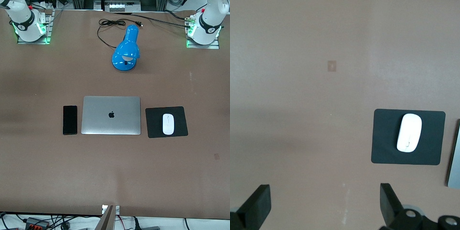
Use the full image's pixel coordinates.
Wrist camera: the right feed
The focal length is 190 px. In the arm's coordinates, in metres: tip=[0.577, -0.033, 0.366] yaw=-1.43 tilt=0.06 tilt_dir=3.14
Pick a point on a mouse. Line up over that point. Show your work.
Mouse: pixel (409, 133)
Spot straight below the gripper: (335, 119)
Offset right in the image ≈ 0.208 m
Offset up in the image ≈ -0.043 m
Image right, in the arm's axes = (cos(yaw), sin(yaw)) = (cos(-1.43), sin(-1.43)) = (0.140, -0.990)
Image up, in the arm's axes = (-sin(yaw), cos(yaw)) = (0.990, 0.140)
Move = offset right · image right + offset up · image up = 0.208 · (0.140, -0.990) + (-0.043) · (0.990, 0.140) = (-0.013, -0.212) m
Target = tip + move = (0.577, -0.033) + (-0.013, -0.212) = (0.564, -0.245) m
Length of the move = √((-0.013)² + (-0.212)²) = 0.212 m
Lined up already (within 0.02 m)? 0.212 ≥ 0.02, so no
